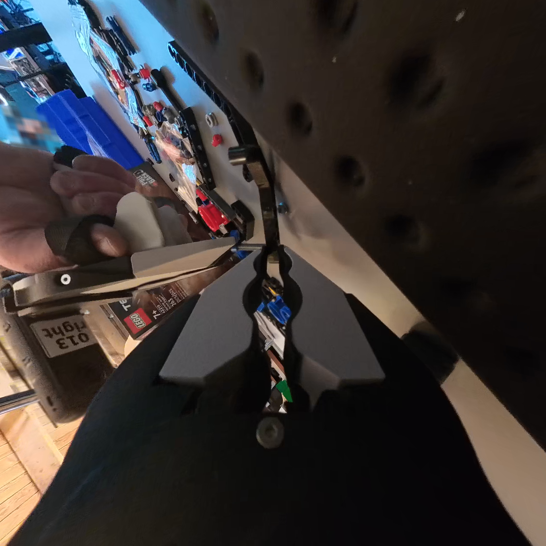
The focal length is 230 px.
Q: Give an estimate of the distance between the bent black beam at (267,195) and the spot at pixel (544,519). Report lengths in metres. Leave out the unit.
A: 0.242
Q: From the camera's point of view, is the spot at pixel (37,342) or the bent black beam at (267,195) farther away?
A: spot at pixel (37,342)
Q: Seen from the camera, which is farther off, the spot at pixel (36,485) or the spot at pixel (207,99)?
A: spot at pixel (36,485)
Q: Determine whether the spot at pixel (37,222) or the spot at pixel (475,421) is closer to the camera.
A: spot at pixel (475,421)
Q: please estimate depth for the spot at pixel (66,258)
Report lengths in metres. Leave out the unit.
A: 0.133
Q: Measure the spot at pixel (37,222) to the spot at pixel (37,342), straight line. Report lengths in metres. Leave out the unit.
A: 0.087
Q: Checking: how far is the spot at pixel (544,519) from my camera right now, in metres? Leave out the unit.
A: 0.130
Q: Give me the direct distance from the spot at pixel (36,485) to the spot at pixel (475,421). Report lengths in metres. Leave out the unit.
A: 4.319
